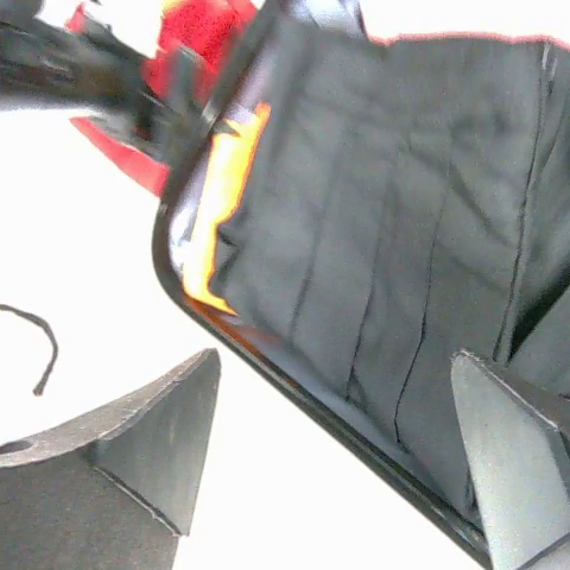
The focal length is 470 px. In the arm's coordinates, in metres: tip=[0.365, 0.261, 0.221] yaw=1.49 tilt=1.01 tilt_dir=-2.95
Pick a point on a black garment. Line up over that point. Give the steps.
Black garment: pixel (407, 238)
Where the gripper would land: (419, 348)
Gap right in the picture ≈ -0.005 m
Gap up in the picture ≈ 0.061 m
Picture right, in the arm's axes = (cos(yaw), sin(yaw)) = (cos(1.49), sin(1.49)) = (0.081, 0.997)
Picture up, in the arm's axes = (-sin(yaw), cos(yaw)) = (-0.997, 0.081)
Move = gap right × picture right + gap up × picture up = -0.005 × (0.081, 0.997) + 0.061 × (-0.997, 0.081) = (-0.061, 0.000) m
Target = tip + move = (0.365, 0.261) + (-0.061, 0.000) = (0.304, 0.261) m
Length of the move = √((-0.061)² + 0.000²) = 0.061 m
Lined up before moving (within 0.02 m)? 0.061 ≥ 0.02, so no
